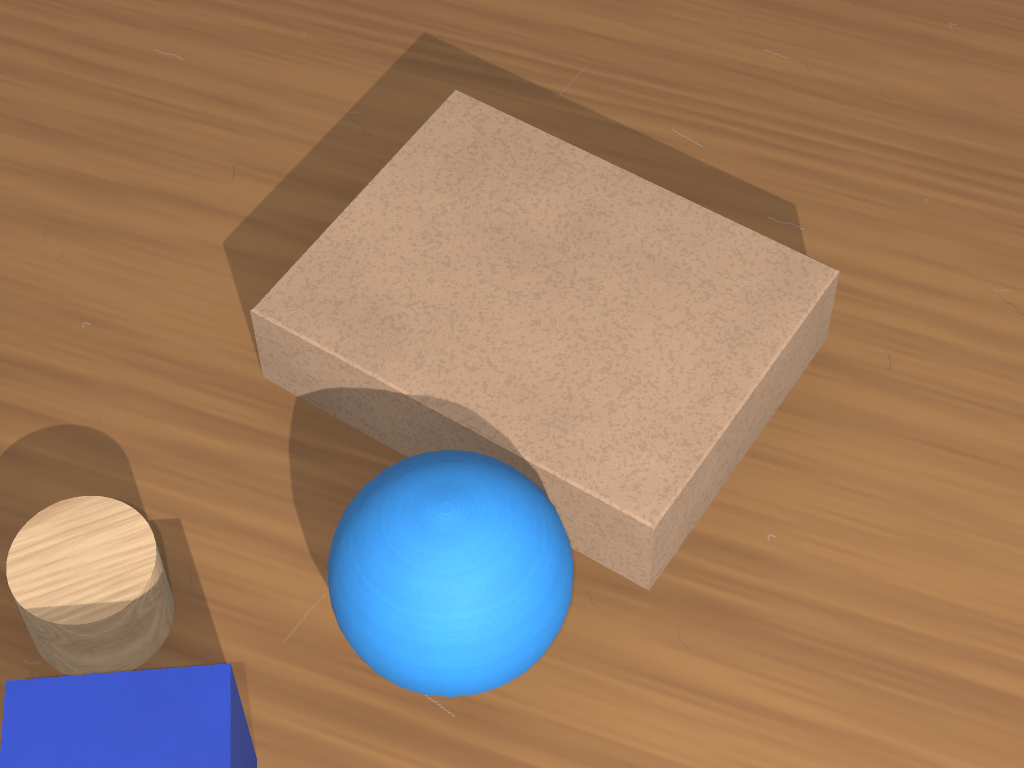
Q1. What would you say the width of the ball at pixel x=450, y=573 is? No need to be exact.
A1. approx. 6 centimeters

Q2. Distance, the ball at pixel x=450, y=573 to the cylinder at pixel x=91, y=586? No need to be exact.
A2. approx. 10 centimeters

Q3. Of the ball at pixel x=450, y=573 and the box at pixel x=549, y=327, which one is farther from the camera?
A3. the box

